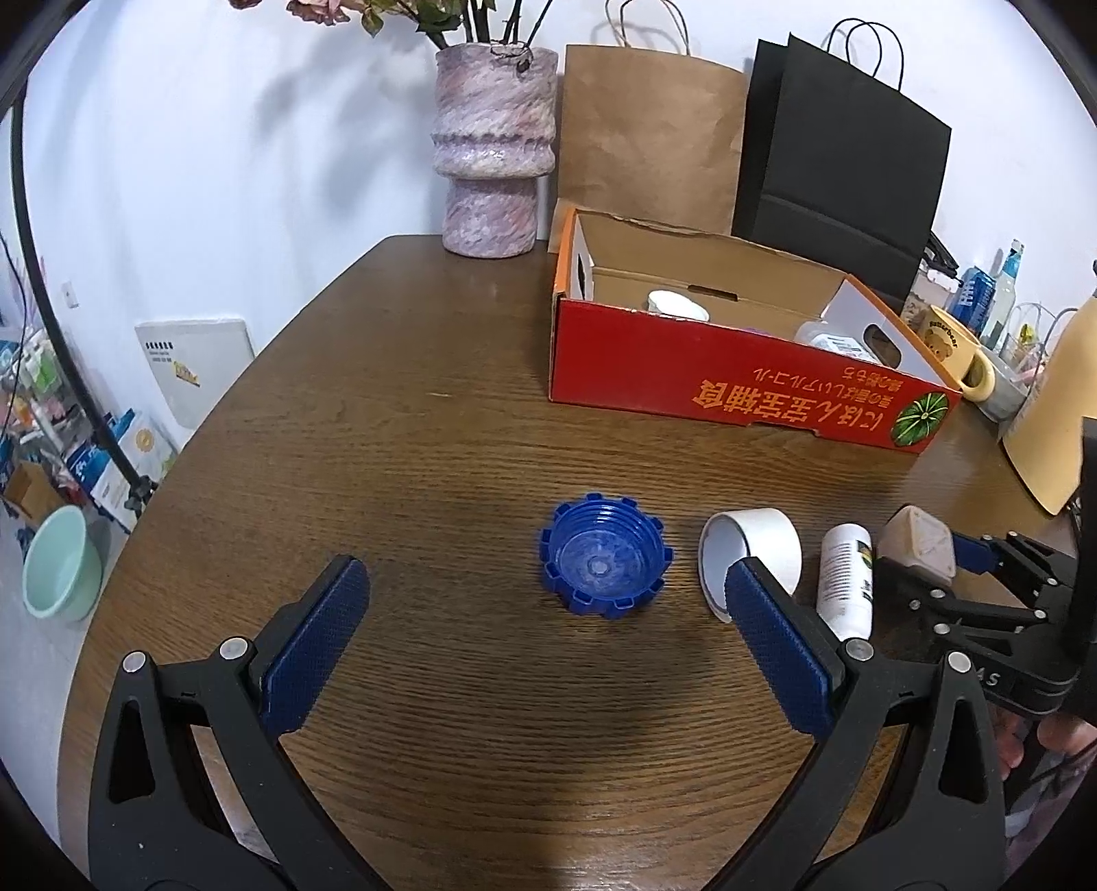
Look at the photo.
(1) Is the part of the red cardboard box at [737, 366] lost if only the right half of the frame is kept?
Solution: no
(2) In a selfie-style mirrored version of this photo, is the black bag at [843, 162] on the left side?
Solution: yes
